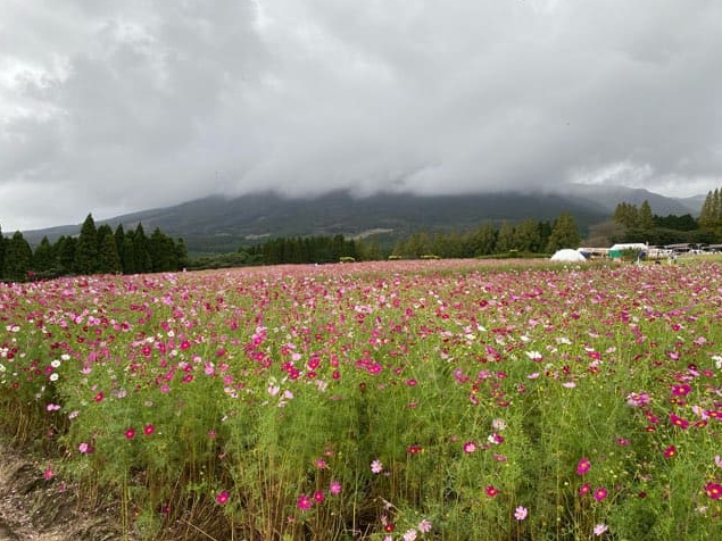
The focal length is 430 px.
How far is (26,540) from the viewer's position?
3.26m

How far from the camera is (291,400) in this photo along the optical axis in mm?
2979

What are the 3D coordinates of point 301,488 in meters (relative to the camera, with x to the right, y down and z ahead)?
(-0.42, 1.56, 3.07)

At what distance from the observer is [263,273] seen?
49.3ft

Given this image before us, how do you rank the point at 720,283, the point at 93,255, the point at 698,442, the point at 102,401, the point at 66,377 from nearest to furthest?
the point at 698,442, the point at 102,401, the point at 66,377, the point at 720,283, the point at 93,255

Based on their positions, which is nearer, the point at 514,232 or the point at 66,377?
the point at 66,377

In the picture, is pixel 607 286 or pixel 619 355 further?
pixel 607 286

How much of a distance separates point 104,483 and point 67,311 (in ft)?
11.0

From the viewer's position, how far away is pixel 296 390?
311 centimetres

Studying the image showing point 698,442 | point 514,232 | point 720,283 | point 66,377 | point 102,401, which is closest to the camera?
point 698,442

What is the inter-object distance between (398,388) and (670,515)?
1802mm

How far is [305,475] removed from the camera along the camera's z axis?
299cm

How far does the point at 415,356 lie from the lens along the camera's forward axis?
12.7ft

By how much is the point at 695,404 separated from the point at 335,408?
249 centimetres

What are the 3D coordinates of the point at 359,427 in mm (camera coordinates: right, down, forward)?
(-9, 1283, 3484)

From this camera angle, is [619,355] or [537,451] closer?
[537,451]

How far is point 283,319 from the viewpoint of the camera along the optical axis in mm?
5768

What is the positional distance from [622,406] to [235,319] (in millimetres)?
4244

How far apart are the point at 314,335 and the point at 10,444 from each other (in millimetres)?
3471

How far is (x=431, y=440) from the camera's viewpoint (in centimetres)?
322

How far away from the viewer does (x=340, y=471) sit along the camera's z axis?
311 centimetres

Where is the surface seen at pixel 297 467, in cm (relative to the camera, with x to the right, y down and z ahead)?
(-44, 135, 293)

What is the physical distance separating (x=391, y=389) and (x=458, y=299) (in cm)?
381
